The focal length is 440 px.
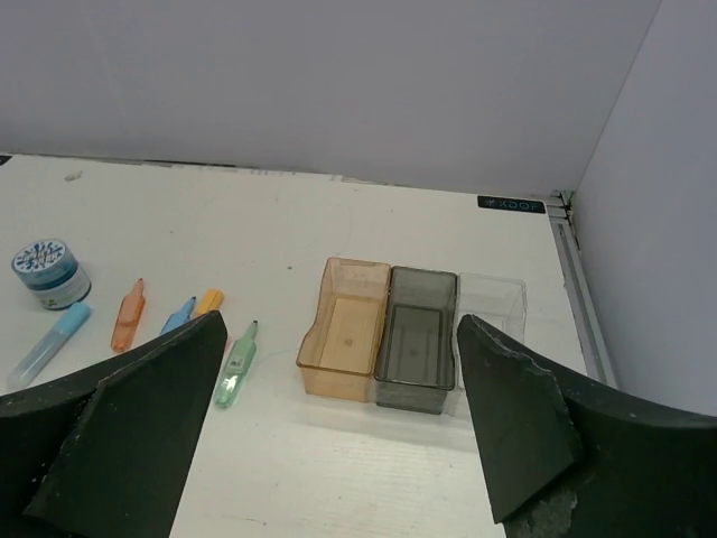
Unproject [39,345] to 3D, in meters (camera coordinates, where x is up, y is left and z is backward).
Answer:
(-0.085, 0.387, -0.527)

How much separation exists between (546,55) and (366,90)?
0.267m

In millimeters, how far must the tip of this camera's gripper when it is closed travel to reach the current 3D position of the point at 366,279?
416

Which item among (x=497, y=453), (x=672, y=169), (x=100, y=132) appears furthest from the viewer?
(x=100, y=132)

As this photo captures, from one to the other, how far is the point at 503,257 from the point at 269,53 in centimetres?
47.4

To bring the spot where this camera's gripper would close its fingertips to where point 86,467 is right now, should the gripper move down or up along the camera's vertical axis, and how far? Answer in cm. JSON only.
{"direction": "down", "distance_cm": 1.7}

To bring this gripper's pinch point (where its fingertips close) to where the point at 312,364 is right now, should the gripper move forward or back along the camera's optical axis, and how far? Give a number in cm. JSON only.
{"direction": "forward", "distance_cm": 34.6}

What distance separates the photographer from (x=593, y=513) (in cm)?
7.0

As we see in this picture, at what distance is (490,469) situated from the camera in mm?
117

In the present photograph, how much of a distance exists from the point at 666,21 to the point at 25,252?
2.818ft

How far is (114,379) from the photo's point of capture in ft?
0.286

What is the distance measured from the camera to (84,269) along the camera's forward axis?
2.062 feet

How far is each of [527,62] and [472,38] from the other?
0.088 meters

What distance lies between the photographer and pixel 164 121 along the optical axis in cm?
78.7

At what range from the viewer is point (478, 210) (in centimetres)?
72.3

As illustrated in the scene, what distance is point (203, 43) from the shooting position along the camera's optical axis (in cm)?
67.4

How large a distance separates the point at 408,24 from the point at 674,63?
339 mm

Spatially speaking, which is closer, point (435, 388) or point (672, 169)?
point (435, 388)

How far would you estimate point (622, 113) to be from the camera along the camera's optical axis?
62.9cm

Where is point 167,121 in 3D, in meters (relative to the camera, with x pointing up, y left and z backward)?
(0.278, 0.345, -0.786)

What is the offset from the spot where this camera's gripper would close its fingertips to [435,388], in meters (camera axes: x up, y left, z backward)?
(-0.095, -0.082, -0.286)

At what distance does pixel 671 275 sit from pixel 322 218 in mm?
474

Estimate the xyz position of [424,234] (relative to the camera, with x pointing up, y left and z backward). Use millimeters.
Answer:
(63, -101, -682)

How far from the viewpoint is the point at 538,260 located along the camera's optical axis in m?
0.644

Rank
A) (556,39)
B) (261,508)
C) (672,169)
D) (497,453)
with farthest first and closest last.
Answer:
1. (556,39)
2. (672,169)
3. (261,508)
4. (497,453)

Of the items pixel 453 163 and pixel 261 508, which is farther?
pixel 453 163

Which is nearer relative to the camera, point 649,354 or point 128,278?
point 649,354
